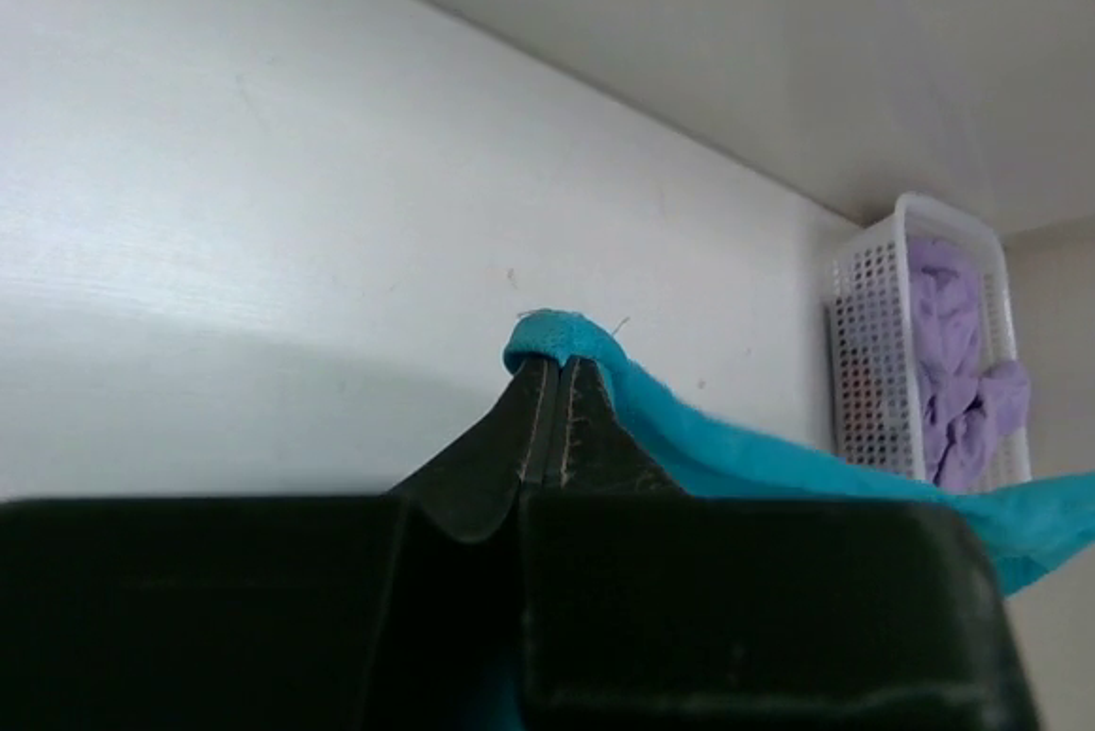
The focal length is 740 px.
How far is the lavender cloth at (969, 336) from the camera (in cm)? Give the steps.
Actual size ≈ 23.5 cm
Edges: (962, 251), (981, 471)
Size in the image = √((981 − 962)² + (471 − 251)²) = 221 px
Distance = focal length × actual size ÷ size in the image = 740 × 23.5 ÷ 221 = 78.7 cm
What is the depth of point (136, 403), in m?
0.351
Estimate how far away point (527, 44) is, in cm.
54.0
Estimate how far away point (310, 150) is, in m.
0.428
